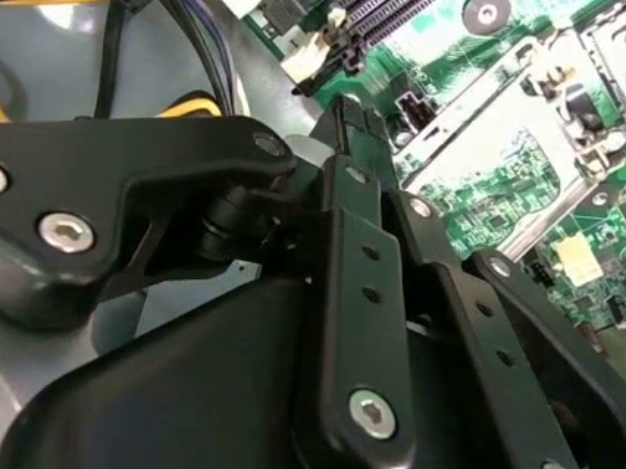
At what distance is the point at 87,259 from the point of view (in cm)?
7.3

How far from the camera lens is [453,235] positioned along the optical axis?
0.196m

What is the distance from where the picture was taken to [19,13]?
15.9 centimetres

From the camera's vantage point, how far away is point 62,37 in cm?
16.4

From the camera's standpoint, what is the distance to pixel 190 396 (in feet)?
0.218

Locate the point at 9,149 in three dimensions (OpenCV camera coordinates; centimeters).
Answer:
(-4.2, -1.2, 8.0)

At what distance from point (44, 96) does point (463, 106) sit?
0.407 feet

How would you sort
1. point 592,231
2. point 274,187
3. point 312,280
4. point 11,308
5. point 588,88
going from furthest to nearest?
point 592,231 → point 588,88 → point 274,187 → point 312,280 → point 11,308

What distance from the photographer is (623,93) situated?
0.157m

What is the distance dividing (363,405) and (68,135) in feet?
0.197

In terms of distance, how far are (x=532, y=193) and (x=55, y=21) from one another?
0.494 feet

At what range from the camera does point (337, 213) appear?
0.337 feet

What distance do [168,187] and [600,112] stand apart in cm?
12.8

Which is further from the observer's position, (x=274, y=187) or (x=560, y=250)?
(x=560, y=250)

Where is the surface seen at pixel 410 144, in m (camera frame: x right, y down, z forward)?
(0.027, -0.025, 0.164)

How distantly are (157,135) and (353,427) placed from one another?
0.062 meters

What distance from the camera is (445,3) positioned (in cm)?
14.6

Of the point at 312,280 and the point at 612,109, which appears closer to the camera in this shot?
the point at 312,280

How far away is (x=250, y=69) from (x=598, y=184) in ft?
0.370

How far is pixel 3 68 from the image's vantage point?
6.67 inches

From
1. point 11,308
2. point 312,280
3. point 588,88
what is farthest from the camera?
point 588,88

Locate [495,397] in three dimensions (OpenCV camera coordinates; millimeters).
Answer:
(26, 23, 82)

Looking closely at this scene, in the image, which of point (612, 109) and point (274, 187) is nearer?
point (274, 187)
